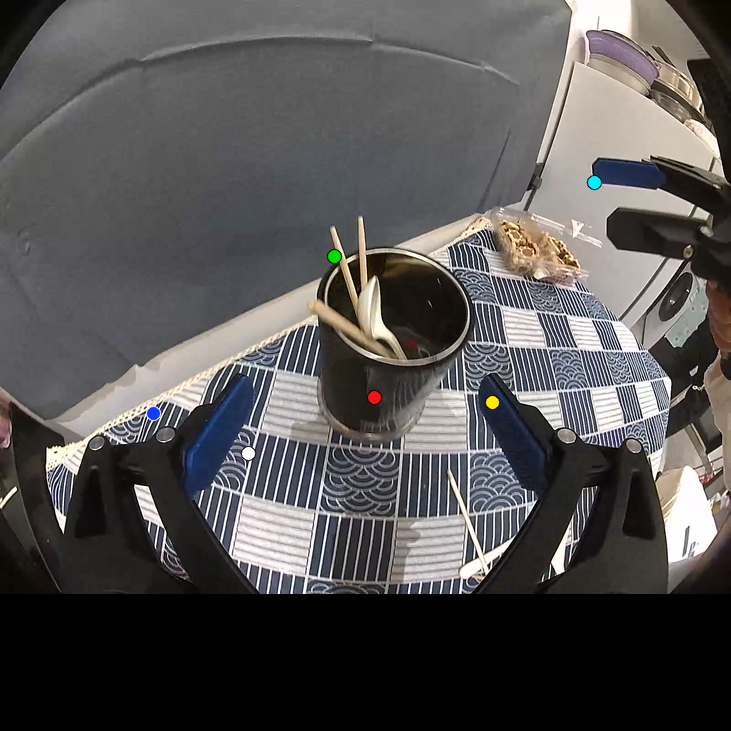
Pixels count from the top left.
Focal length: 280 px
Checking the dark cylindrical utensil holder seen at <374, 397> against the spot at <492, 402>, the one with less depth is the spot at <492, 402>.
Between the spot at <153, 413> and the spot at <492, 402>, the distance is 34.2 cm.
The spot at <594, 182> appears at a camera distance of 52.3 cm.
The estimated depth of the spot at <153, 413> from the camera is 23.8 cm.
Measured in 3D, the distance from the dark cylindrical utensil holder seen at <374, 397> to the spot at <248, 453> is 16.4 cm.
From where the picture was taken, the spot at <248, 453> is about 23.5 cm away.
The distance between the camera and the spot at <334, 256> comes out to 38.1 cm.
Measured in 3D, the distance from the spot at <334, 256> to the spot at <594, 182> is 72.6 cm.
